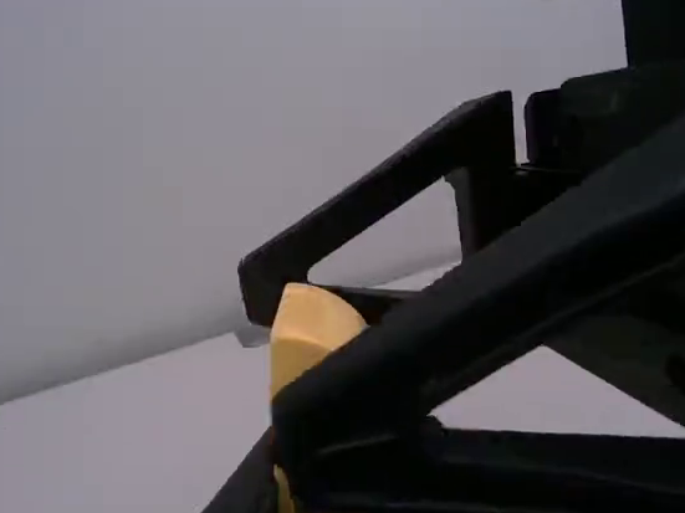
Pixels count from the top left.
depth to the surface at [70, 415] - 395 mm
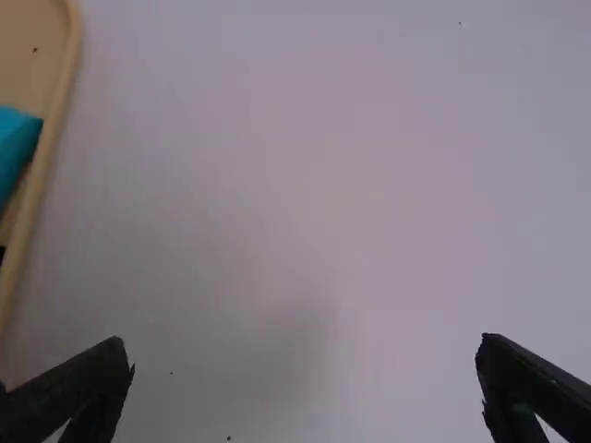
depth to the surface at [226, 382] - 151 mm
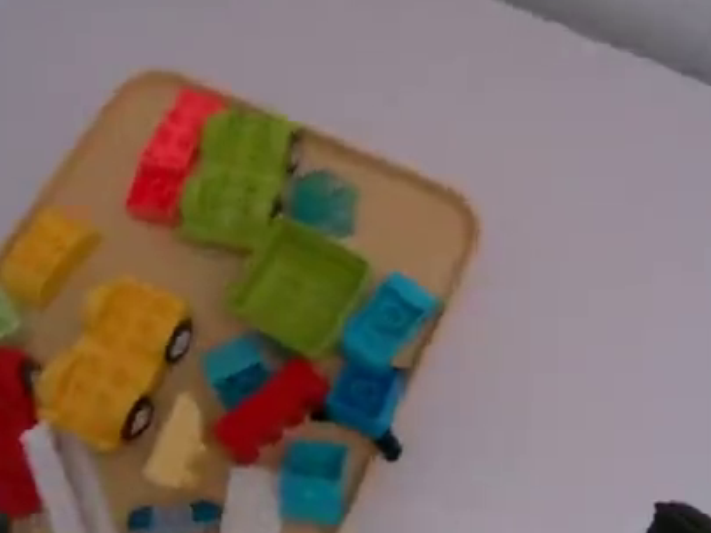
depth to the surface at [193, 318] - 415 mm
